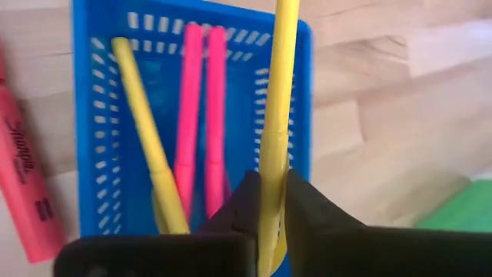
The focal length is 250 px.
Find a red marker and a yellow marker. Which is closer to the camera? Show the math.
Red marker: pixel (23, 181), depth ≈ 12.5 cm
Yellow marker: pixel (278, 92), depth ≈ 9.7 cm
Compare the depths: 9.7 < 12.5
Closer: yellow marker
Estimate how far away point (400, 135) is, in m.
0.255
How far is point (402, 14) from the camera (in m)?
0.245
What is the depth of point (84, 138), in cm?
9.9
